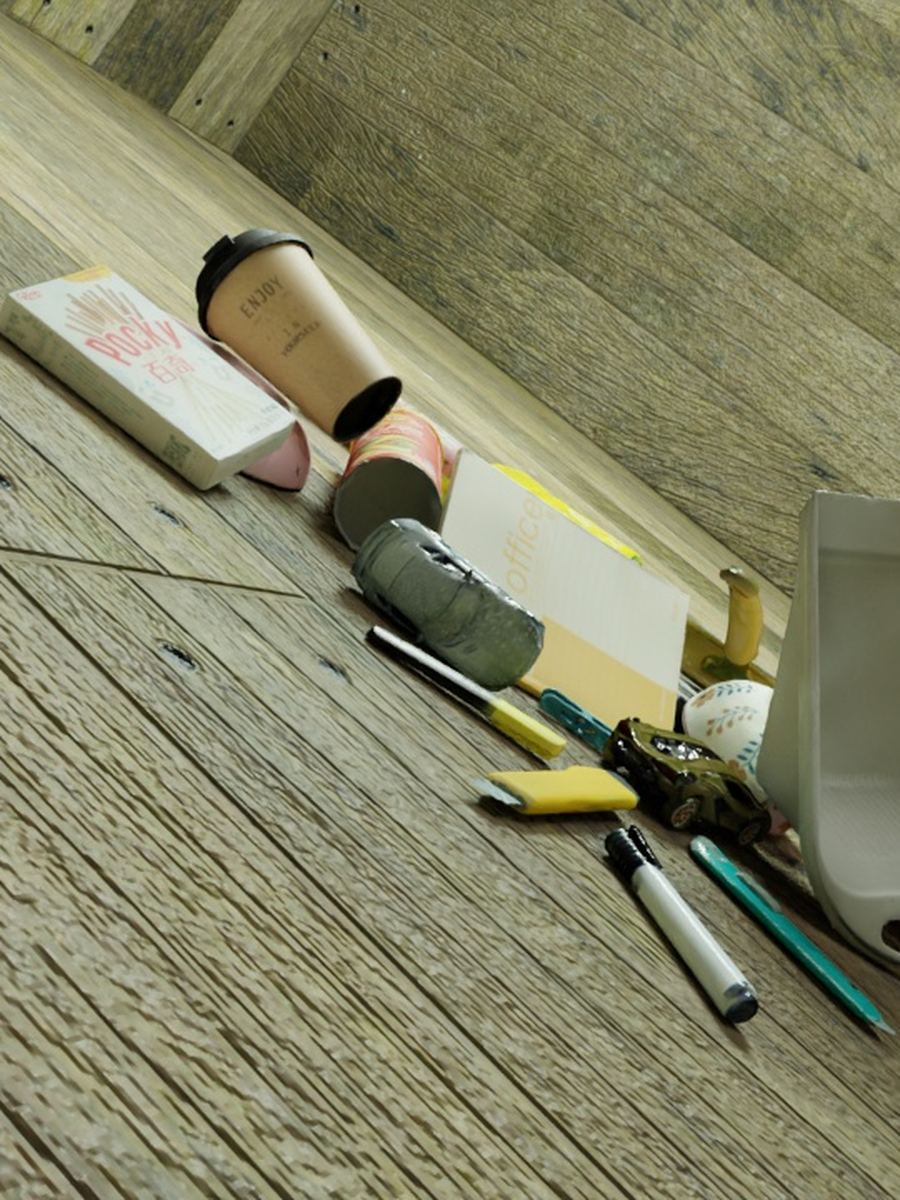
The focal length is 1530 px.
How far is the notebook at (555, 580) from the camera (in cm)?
99.3
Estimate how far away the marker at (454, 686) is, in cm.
82.7
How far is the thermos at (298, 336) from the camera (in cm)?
102.5
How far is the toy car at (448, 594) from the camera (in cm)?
88.1
